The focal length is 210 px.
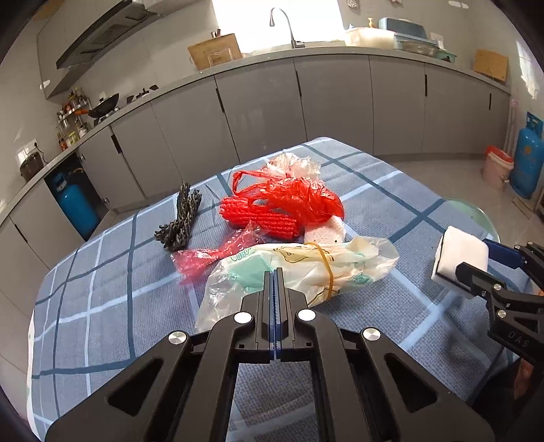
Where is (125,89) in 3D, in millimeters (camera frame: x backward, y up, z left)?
(-1278, 1220, 1313)

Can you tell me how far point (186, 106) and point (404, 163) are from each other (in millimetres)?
1437

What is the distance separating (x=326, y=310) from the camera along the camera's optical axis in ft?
0.615

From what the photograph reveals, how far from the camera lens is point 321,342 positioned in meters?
0.063

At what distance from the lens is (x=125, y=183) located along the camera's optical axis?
1.333 metres

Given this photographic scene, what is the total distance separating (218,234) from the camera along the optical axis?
294 millimetres

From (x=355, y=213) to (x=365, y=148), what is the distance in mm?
1107

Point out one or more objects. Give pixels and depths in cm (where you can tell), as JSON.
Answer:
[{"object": "clear crumpled bag", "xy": [292, 163]}, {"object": "red plastic bag", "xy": [289, 197], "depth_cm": 23.8}, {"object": "red net sleeve", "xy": [258, 219]}, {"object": "clear plastic bag", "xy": [299, 268]}, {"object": "pink wrapper", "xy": [217, 251], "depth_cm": 23.2}, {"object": "pink bucket", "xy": [496, 167]}]

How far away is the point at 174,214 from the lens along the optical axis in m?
0.366

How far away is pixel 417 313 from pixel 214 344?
19.3 centimetres

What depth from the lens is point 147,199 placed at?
145.8 centimetres

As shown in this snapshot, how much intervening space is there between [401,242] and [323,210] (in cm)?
11.0

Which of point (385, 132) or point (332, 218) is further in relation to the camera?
point (385, 132)

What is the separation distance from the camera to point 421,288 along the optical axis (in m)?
0.171

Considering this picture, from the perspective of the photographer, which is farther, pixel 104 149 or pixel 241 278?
pixel 104 149

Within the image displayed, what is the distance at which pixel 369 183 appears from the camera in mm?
320

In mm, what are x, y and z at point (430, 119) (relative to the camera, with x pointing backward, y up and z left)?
(-953, 685, -1064)

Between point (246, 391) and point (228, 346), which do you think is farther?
point (246, 391)
